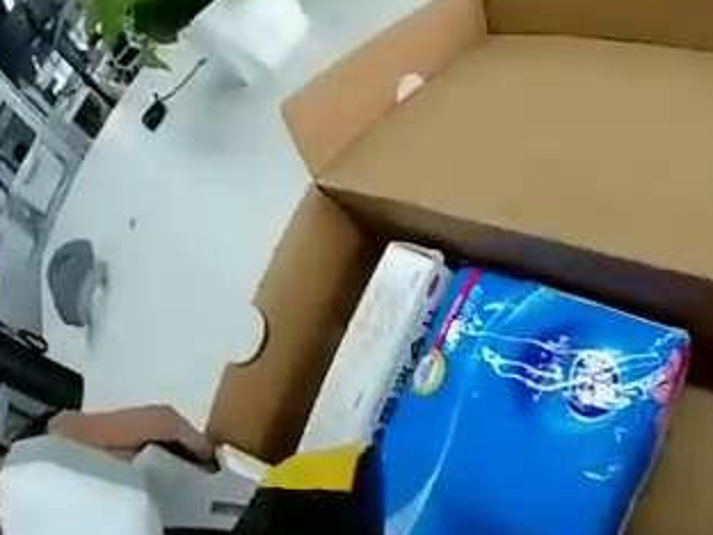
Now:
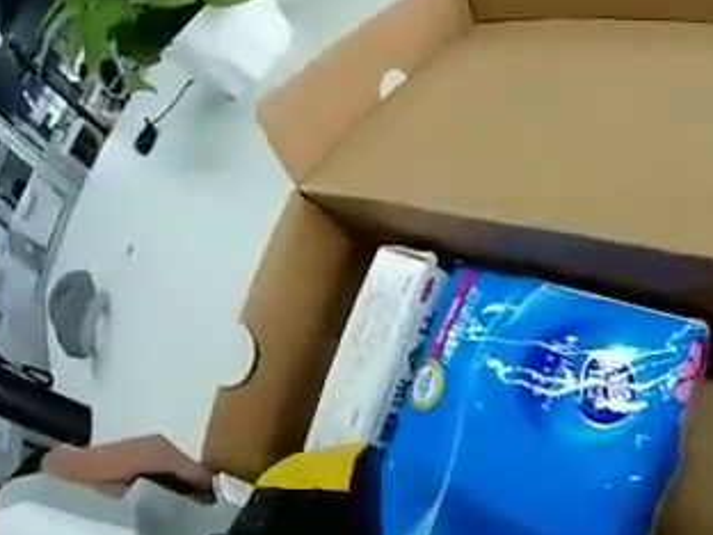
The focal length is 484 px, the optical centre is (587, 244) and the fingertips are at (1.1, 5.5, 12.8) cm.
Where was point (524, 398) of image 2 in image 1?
[517, 391]
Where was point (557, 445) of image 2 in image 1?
[544, 435]
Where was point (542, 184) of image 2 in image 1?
[547, 197]
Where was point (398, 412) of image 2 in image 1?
[399, 397]
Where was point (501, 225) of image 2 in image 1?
[505, 231]
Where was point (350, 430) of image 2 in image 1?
[352, 413]
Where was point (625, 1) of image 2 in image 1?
[636, 25]
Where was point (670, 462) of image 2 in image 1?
[646, 457]
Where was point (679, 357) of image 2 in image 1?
[660, 362]
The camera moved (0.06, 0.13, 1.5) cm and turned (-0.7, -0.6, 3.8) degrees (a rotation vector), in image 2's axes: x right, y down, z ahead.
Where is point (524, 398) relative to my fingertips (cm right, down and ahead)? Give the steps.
Same point in image 1: (517, 391)
Lens distortion: small
Corrected for the turn = (517, 391) rotated by (0.7, 0.6, -3.8) degrees = (532, 388)
Disparity in y = 388 - 398 = -10 px
Pixels from centre = 388 - 244 = 144 px
Depth = (focal length * move down - pixels from centre * move ahead) / disparity = (484 * 0.13 - 144 * 1.5) / (-10) = (62.92 - 216) / (-10) = -153.08 / (-10) = 15.3 cm
Right of the camera ≈ -2.1 cm
Down from the camera ≈ 5.1 cm
Offset = (right, down, depth) - fingertips = (-2.1, 5.1, 15.3) - (1.1, 5.5, 12.8) = (-3.2, -0.4, 2.5) cm
Would the fingertips close on that exact spot? no
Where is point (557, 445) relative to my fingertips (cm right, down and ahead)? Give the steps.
Same point in image 1: (544, 435)
Lens distortion: small
Corrected for the turn = (544, 435) rotated by (0.7, 0.6, -3.8) degrees = (562, 430)
Disparity in y = 430 - 445 = -15 px
Pixels from centre = 430 - 244 = 186 px
Depth = (focal length * move down - pixels from centre * move ahead) / disparity = (484 * 0.13 - 186 * 1.5) / (-15) = (62.92 - 279) / (-15) = -216.08 / (-15) = 14.4 cm
Right of the camera ≈ -1.0 cm
Down from the camera ≈ 6.4 cm
Offset = (right, down, depth) - fingertips = (-1.0, 6.4, 14.4) - (1.1, 5.5, 12.8) = (-2.1, 0.9, 1.6) cm
Would the fingertips close on that exact spot? no
